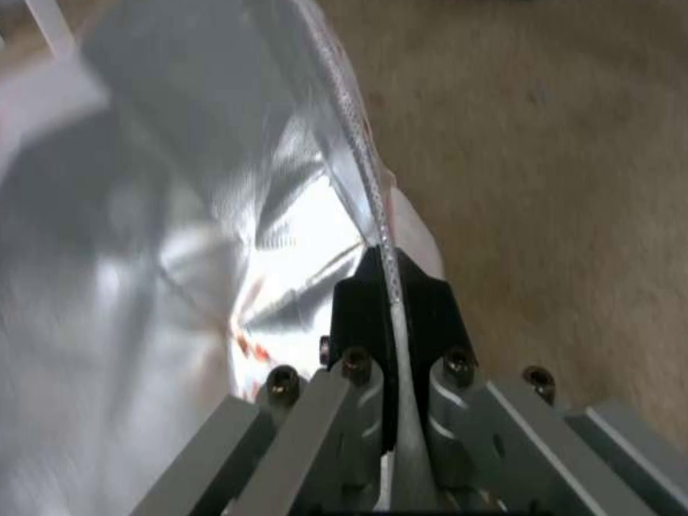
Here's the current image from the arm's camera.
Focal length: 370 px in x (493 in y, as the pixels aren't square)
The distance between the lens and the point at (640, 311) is 38.3 cm.
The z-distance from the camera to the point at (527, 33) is 69.5 cm.
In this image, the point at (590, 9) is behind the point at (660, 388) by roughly 36.3 cm.
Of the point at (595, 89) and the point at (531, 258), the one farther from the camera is the point at (595, 89).
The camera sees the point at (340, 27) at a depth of 80.4 cm.
